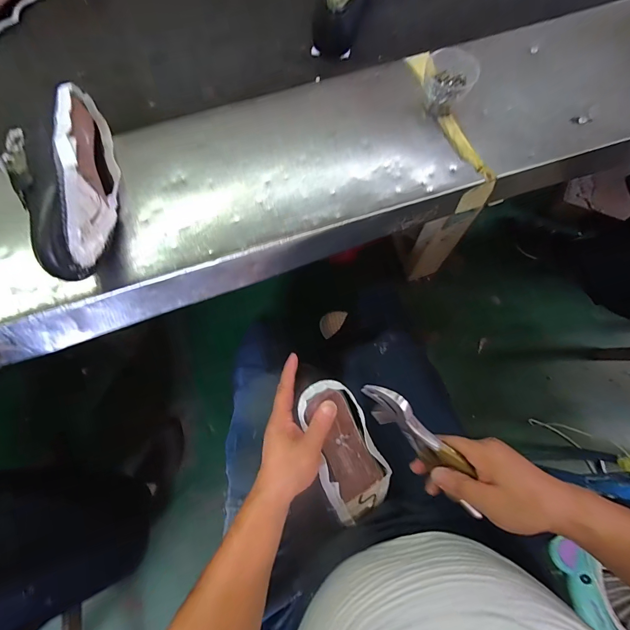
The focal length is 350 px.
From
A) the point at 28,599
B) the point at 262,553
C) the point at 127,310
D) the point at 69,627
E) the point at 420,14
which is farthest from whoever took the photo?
the point at 69,627

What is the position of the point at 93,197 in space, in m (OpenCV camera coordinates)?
(-0.241, -0.127, 0.385)

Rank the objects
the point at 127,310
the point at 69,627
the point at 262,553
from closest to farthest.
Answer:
the point at 262,553 < the point at 127,310 < the point at 69,627

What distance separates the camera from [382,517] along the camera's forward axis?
1.496ft

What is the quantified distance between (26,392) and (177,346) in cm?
46.5

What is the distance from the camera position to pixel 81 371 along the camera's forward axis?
1.061m

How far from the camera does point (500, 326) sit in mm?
1122

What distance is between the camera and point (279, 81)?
55.6 centimetres

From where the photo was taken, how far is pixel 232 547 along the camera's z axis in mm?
350

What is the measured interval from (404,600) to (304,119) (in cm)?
54.7

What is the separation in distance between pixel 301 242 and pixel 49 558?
2.108 feet

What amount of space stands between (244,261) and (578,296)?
1.028 meters

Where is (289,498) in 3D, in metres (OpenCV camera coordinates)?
(-0.027, 0.192, 0.370)

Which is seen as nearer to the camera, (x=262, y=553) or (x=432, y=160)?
(x=262, y=553)

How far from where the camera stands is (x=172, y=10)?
624 mm

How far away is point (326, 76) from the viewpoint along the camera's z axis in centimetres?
55.0

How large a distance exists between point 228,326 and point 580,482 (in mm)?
853

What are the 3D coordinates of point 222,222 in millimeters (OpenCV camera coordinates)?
(-113, -113, 436)

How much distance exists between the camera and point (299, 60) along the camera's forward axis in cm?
56.0

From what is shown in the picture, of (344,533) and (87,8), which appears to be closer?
(344,533)

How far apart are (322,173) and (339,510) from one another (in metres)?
0.420

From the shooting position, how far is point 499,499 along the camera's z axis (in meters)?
0.328

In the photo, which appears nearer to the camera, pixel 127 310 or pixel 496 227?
pixel 127 310
